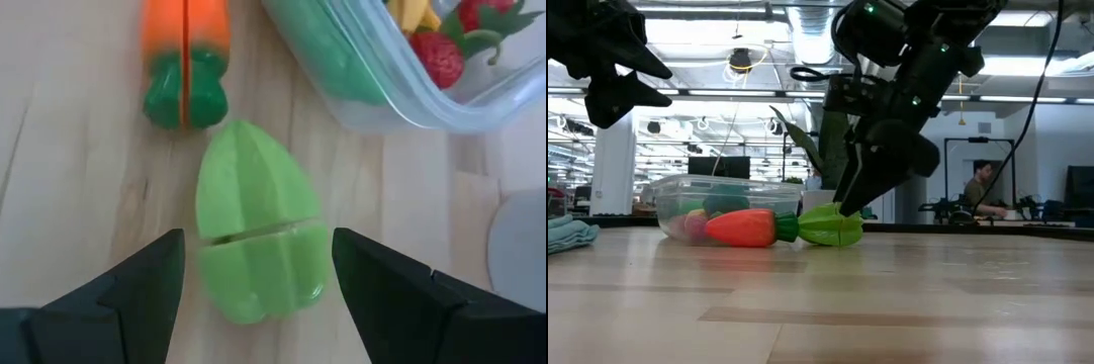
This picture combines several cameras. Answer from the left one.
(1) In the photo, does the orange carrot at <186, 41> appear to the left of the hand?
A. No
B. Yes
Solution: B
(2) Measured only along the gripper's pointing direction, how far away from the fingertips is the orange carrot at <186, 41>?
A. 1.7 inches
B. 3.3 inches
Solution: A
